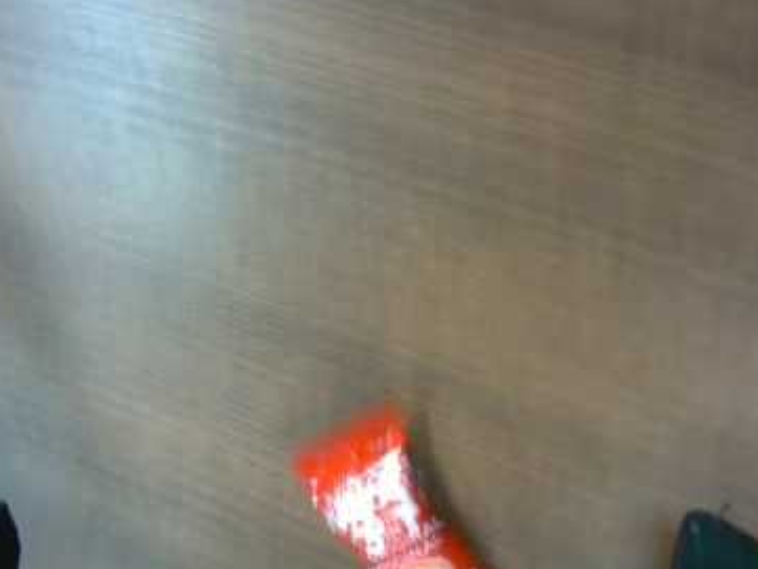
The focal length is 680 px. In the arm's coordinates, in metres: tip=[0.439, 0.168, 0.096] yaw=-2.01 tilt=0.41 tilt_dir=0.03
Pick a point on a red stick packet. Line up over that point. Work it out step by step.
Red stick packet: pixel (353, 469)
Spot straight below the gripper: (415, 389)
Gap right in the image: about -0.017 m
Gap up in the image: about -0.022 m
Image right, in the arm's axes = (cos(yaw), sin(yaw)) = (cos(-2.01), sin(-2.01)) = (-0.425, -0.905)
Image up, in the arm's axes = (-sin(yaw), cos(yaw)) = (0.905, -0.425)
Move = gap right * image right + gap up * image up = -0.017 * (-0.425, -0.905) + (-0.022) * (0.905, -0.425) = (-0.013, 0.025) m
Goal = tip + move = (0.439, 0.168) + (-0.013, 0.025) = (0.426, 0.193) m
Distance to move = sqrt((-0.013)^2 + 0.025^2) = 0.028 m
Lined up before the move (within 0.02 m)? 0.028 >= 0.02, so no
